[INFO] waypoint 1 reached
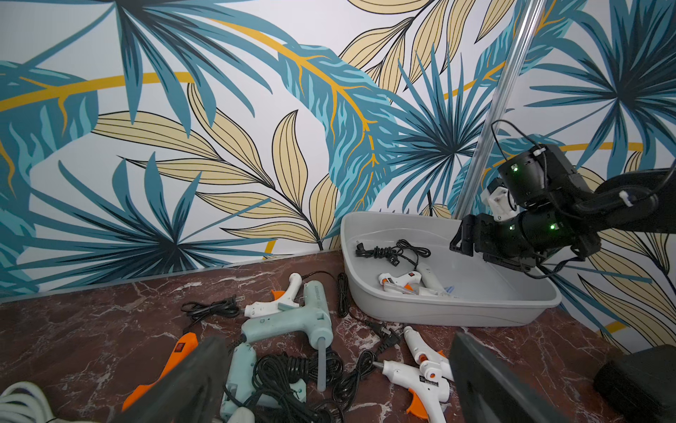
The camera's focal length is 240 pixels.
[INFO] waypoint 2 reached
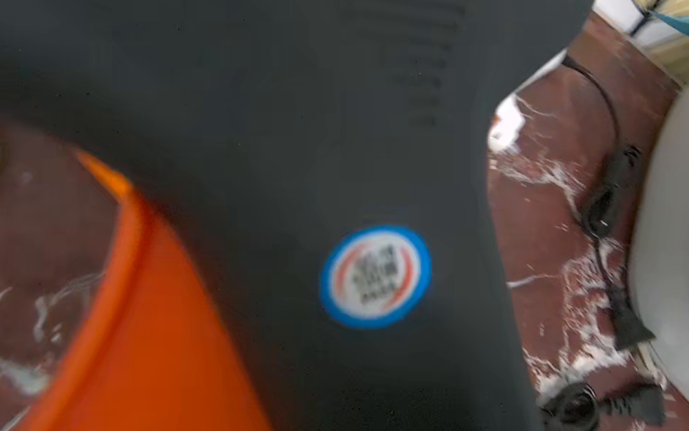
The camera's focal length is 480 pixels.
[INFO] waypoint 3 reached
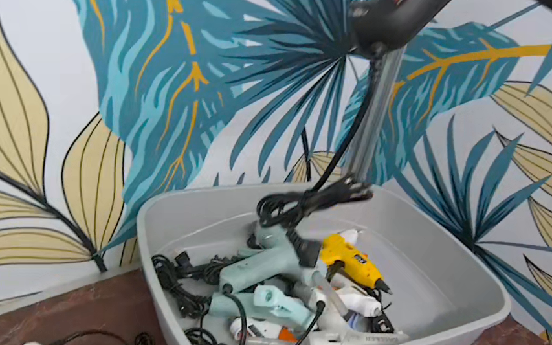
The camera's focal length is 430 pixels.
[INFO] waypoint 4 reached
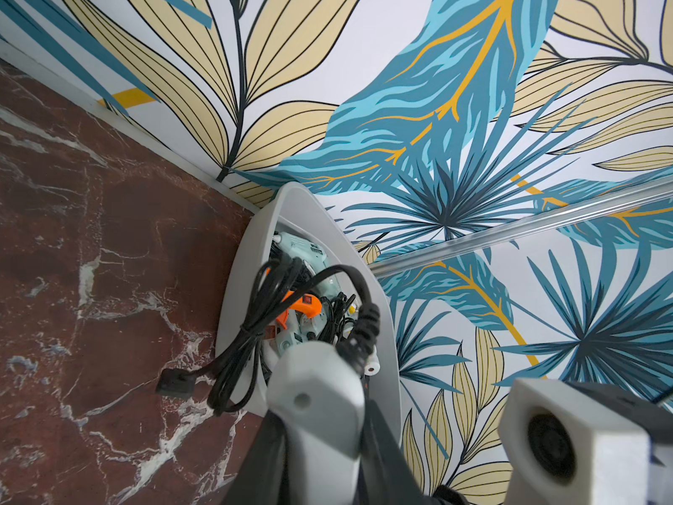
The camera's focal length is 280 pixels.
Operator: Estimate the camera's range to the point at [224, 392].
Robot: Approximately 16.1cm
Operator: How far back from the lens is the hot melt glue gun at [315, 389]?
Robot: Approximately 7.6cm
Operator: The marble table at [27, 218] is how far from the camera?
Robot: Approximately 20.9cm
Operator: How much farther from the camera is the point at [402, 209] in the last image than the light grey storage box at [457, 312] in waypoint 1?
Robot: 15.0cm
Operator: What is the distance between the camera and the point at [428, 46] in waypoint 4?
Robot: Approximately 31.4cm
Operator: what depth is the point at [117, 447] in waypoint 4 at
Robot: Approximately 22.7cm
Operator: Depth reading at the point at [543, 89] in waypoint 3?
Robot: Approximately 67.4cm
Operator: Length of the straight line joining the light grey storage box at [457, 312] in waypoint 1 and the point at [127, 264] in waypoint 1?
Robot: Approximately 68.7cm
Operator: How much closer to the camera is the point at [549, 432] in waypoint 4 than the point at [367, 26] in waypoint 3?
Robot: 19.1cm
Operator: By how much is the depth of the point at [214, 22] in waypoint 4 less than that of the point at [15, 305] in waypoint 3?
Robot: 25.0cm
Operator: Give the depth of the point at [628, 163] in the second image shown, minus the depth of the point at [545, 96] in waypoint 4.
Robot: -5.4cm
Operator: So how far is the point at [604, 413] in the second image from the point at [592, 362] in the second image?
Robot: Approximately 3.2cm
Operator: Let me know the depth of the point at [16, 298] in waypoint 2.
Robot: Approximately 21.7cm
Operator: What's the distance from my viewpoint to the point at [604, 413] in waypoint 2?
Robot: Approximately 31.2cm
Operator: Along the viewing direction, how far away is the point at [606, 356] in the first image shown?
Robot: Approximately 48.5cm
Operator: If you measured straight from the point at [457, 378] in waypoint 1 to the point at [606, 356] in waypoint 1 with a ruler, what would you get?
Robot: Approximately 67.8cm
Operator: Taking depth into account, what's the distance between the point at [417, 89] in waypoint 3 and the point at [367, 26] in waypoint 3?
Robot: Approximately 56.1cm
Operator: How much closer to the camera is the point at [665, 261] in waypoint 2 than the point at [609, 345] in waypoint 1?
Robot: 21.7cm
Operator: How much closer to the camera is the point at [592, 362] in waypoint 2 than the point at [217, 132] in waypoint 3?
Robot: 34.1cm
